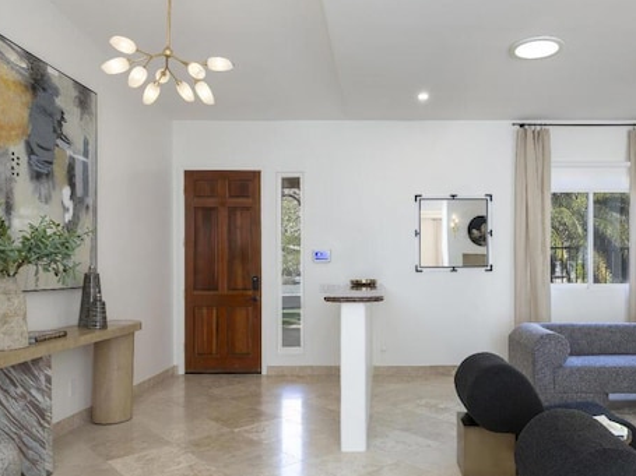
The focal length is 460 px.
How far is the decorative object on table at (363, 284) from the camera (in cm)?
465.2
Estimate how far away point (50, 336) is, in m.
2.914
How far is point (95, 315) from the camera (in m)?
3.463
